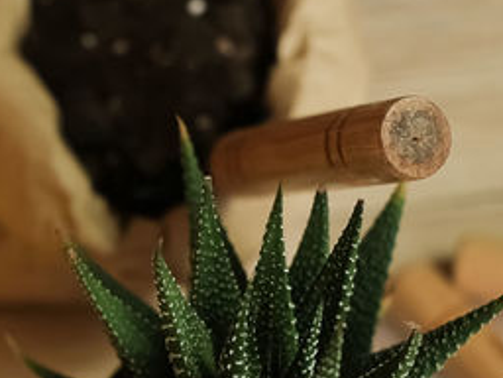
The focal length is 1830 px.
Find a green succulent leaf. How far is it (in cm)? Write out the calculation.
Position in the image: (209, 251)
Edge pixels: (181, 123), (223, 345)
Size in pixels = √((223 - 181)² + (345 - 123)²) = 226 px
Real size ≈ 5.6 cm
Distance = focal length × real size / size in pixels = 1830 × 5.6 / 226 = 45.3 cm
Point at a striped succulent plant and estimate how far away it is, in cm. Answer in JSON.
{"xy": [266, 327], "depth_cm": 45.5}
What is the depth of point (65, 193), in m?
0.543
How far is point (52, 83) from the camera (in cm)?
57.0
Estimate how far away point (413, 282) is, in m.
0.578
